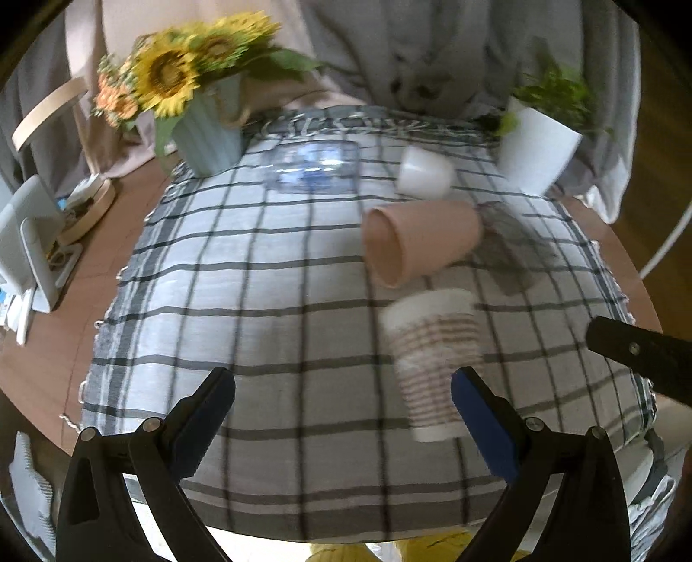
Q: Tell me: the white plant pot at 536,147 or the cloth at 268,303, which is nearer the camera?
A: cloth
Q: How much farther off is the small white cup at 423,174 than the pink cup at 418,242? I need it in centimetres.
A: 8.4
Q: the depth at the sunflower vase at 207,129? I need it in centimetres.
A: 28.9
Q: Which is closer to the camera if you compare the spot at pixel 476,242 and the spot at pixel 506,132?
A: spot at pixel 476,242
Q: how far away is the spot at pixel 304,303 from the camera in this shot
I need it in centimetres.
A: 23.5
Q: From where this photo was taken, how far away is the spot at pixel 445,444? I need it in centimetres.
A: 16.7
